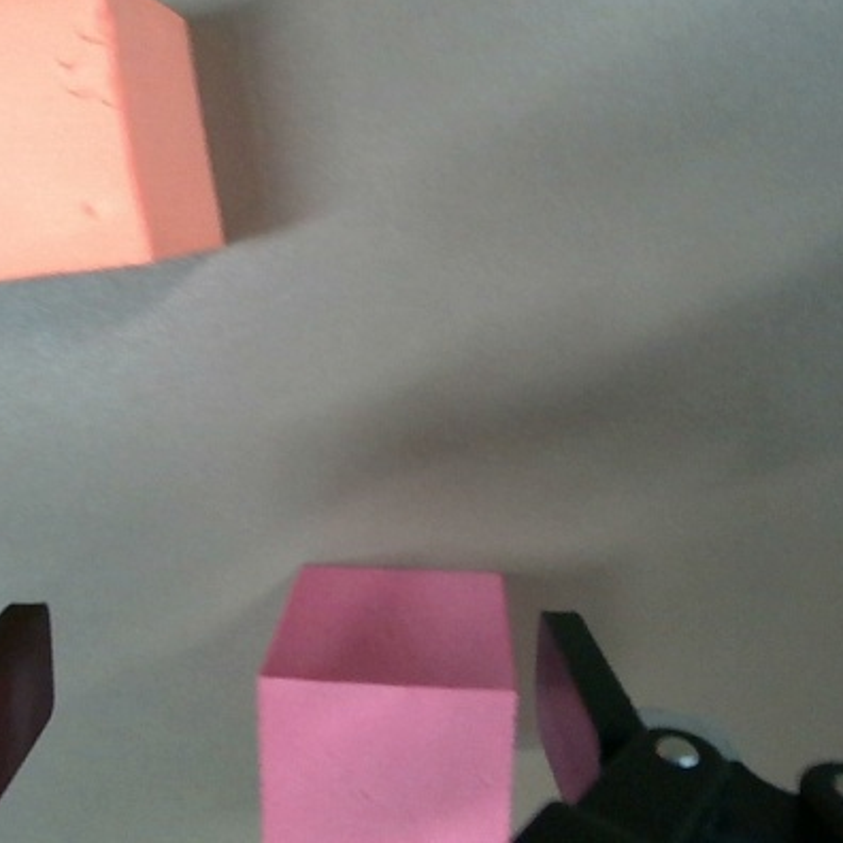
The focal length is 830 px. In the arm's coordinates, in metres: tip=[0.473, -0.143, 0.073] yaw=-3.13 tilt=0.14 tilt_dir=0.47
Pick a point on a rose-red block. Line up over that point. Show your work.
Rose-red block: at (394, 697)
Going straight down, the gripper lands at: (347, 510)
Gap right in the image ≈ 0.018 m
Gap up in the image ≈ -0.023 m
Image right, in the arm's axes = (cos(yaw), sin(yaw)) = (cos(-3.13), sin(-3.13)) = (-1.000, -0.012)
Image up, in the arm's axes = (-sin(yaw), cos(yaw)) = (0.012, -1.000)
Move = gap right · image right + gap up · image up = 0.018 · (-1.000, -0.012) + (-0.023) · (0.012, -1.000) = (-0.018, 0.023) m
New position = tip + move = (0.473, -0.143) + (-0.018, 0.023) = (0.455, -0.120) m
Length of the move = √((-0.018)² + 0.023²) = 0.029 m
Already lined up (within 0.02 m)? 0.029 ≥ 0.02, so no
